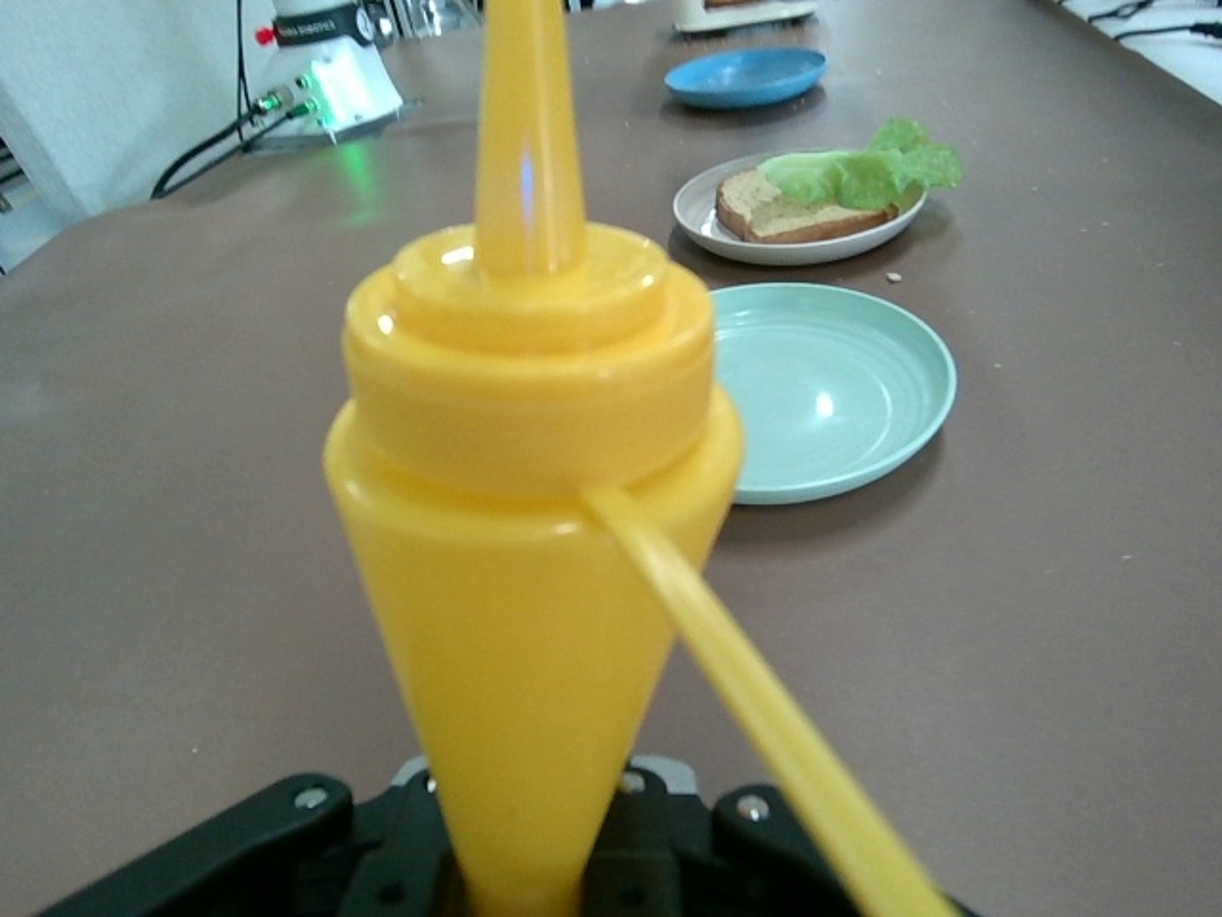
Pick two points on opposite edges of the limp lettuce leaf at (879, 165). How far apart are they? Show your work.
Actual span ≈ 14.0 cm
Edge pixels: (783, 194), (949, 145)
Apparent span = √((949 − 783)² + (194 − 145)²) = 173 px
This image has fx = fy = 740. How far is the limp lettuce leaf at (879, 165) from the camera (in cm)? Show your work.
Distance from the camera = focal length × actual span / apparent span = 740 × 14.0 / 173 = 59.9 cm
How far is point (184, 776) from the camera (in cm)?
29.8
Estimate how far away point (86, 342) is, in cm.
63.6
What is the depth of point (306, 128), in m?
1.061
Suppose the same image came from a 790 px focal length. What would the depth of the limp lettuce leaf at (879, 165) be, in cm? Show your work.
Distance from the camera = focal length × actual span / apparent span = 790 × 14.0 / 173 = 63.9 cm
